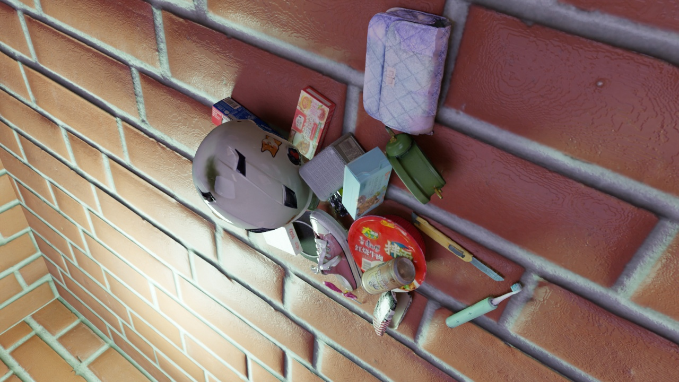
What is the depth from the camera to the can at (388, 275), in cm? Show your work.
Edges: (361, 284), (414, 267)
Physical size across the line of sight: about 11.5 cm
Size in pixels = sqrt((414 - 361)^2 + (284 - 267)^2) = 56 px
Focal length: about 490 px
Distance = focal length * physical size / size in pixels = 490 * 11.5 / 56 = 100.6 cm
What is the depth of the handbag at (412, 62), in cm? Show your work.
Edges: (408, 8), (408, 134)
Physical size across the line of sight: about 21.0 cm
Size in pixels = 134 - 8 = 126 px
Distance = focal length * physical size / size in pixels = 490 * 21.0 / 126 = 81.7 cm
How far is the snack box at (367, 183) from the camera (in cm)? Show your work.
Edges: (342, 198), (392, 166)
Physical size across the line of sight: about 11.5 cm
Size in pixels = sqrt((392 - 342)^2 + (198 - 166)^2) = 59 px
Distance = focal length * physical size / size in pixels = 490 * 11.5 / 59 = 95.5 cm
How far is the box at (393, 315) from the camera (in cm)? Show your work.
Edges: (400, 292), (378, 335)
Physical size across the line of sight: about 11.7 cm
Size in pixels = sqrt((400 - 378)^2 + (335 - 292)^2) = 48 px
Distance = focal length * physical size / size in pixels = 490 * 11.7 / 48 = 119.4 cm
